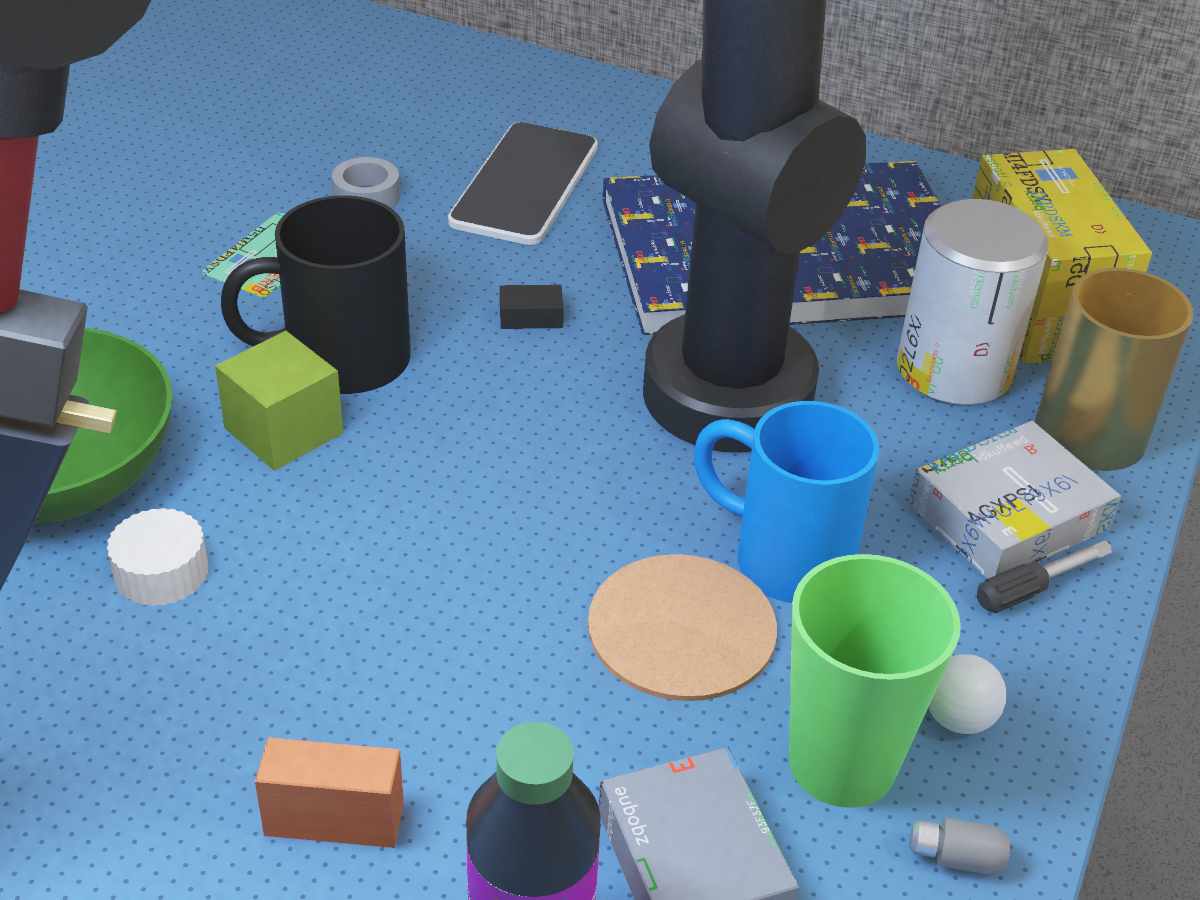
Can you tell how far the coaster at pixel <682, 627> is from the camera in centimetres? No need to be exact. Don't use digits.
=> Eighty-seven centimetres
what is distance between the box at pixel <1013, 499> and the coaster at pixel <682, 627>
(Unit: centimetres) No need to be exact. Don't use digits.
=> Twenty-one centimetres
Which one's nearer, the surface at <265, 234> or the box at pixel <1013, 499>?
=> The box at pixel <1013, 499>
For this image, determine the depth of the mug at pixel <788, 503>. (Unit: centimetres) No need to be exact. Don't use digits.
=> Eighty-four centimetres
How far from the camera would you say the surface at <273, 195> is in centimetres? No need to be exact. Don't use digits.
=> One hundred seventeen centimetres
